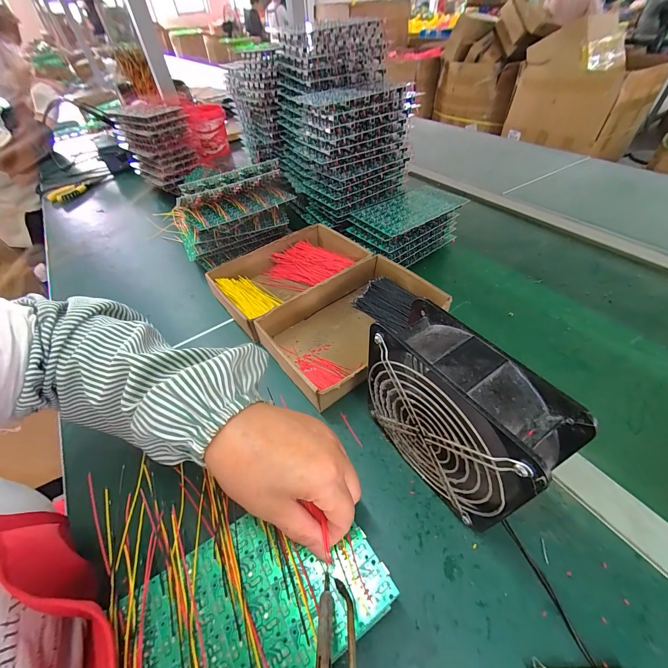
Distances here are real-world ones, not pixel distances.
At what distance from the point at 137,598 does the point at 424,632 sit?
0.683 feet

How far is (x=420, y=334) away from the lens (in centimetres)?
25.5

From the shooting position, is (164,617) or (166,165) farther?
(166,165)

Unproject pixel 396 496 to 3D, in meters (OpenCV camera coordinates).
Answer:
(0.060, 0.155, 0.294)

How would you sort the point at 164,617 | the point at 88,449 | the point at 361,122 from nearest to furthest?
the point at 164,617 → the point at 88,449 → the point at 361,122

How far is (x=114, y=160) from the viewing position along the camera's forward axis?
0.979 m

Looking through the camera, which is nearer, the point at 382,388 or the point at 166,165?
the point at 382,388

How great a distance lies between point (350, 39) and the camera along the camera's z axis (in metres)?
0.528

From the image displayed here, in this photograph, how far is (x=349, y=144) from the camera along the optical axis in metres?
0.492

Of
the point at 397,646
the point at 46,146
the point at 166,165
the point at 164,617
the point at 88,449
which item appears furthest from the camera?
the point at 46,146

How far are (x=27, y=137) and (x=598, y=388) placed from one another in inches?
76.11

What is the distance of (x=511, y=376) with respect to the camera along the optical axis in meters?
0.204

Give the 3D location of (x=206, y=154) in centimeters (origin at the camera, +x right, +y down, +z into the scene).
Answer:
(-43.1, -60.8, 104.2)

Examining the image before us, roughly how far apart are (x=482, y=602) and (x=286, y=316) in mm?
355

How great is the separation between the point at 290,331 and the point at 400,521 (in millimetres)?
269

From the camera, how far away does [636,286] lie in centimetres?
49.4

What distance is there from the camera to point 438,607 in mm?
239

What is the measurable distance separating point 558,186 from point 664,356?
0.607 metres

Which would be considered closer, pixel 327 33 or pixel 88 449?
pixel 88 449

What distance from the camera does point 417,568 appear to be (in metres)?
0.255

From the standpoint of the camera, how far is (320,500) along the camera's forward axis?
18.7 cm

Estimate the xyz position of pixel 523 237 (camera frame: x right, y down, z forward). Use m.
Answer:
(0.373, -0.190, 0.608)

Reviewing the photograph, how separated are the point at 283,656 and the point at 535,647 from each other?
0.182 meters
